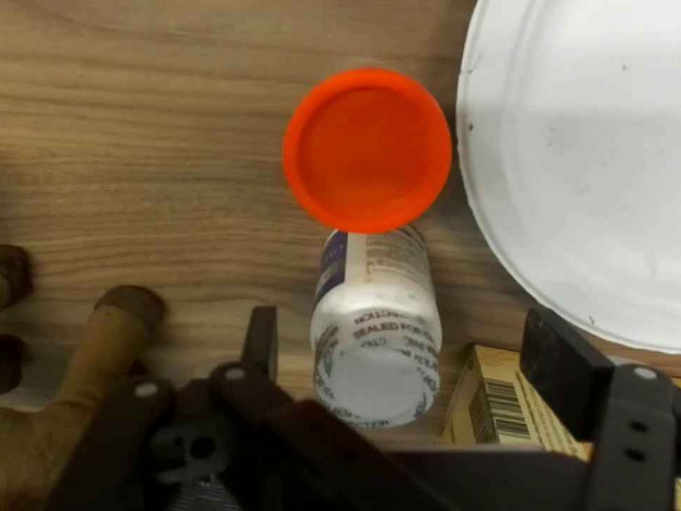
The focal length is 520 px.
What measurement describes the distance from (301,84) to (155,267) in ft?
0.37

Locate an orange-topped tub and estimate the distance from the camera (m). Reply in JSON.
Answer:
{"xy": [367, 151], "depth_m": 0.160}

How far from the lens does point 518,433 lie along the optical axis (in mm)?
208

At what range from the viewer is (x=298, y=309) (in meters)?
0.25

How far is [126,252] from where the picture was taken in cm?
24.3

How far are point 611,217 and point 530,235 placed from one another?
36 millimetres

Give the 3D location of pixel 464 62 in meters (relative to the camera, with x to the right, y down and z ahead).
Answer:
(0.042, -0.066, 0.182)

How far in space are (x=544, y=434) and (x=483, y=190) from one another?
9.9 cm

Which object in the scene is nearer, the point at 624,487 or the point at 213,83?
the point at 624,487

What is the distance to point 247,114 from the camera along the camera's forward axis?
20.9 cm

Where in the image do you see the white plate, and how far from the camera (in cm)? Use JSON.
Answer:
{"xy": [628, 177], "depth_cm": 21.2}

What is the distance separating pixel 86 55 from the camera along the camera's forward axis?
0.20 metres

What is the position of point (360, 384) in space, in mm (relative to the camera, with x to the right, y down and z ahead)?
(6, 39, 158)

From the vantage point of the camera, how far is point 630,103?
0.20 metres

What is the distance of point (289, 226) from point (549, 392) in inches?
4.97

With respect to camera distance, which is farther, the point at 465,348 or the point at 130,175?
the point at 465,348

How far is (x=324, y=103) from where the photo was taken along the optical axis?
0.498 ft

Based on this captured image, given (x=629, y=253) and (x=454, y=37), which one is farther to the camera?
(x=629, y=253)

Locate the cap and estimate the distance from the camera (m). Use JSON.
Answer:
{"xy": [378, 391], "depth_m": 0.158}

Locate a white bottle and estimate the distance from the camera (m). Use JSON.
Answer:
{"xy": [376, 329], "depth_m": 0.155}

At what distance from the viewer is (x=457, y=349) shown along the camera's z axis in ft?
0.85

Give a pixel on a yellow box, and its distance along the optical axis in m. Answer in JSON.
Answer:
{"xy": [506, 404], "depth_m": 0.222}
